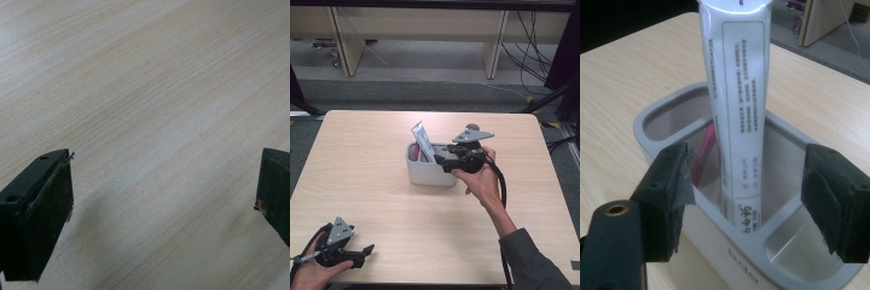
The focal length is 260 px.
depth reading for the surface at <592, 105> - 35.2 cm
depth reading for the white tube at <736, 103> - 14.3 cm
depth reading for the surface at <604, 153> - 29.8 cm
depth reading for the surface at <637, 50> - 44.8 cm
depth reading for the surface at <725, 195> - 17.2 cm
